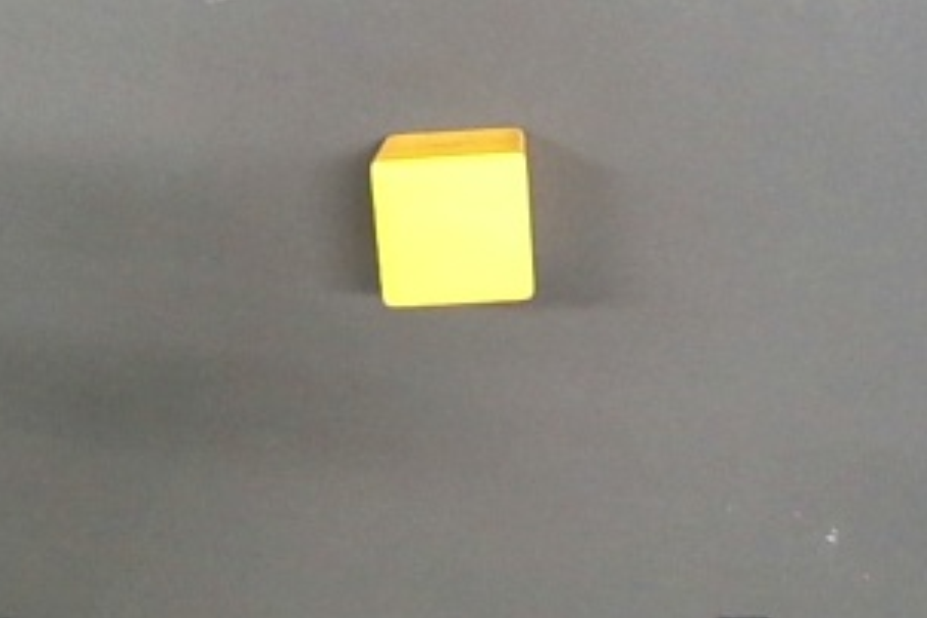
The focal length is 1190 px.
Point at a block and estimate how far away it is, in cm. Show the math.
Pixel: (451, 191)
Edges: (377, 223), (526, 213)
Size in the image = sqrt((526 - 377)^2 + (223 - 213)^2) = 149 px
Physical size ≈ 4.8 cm
Distance = focal length * physical size / size in the image = 1190 * 4.8 / 149 = 38.3 cm
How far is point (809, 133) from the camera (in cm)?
42.2
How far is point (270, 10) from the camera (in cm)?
42.3
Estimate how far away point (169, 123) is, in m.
0.435
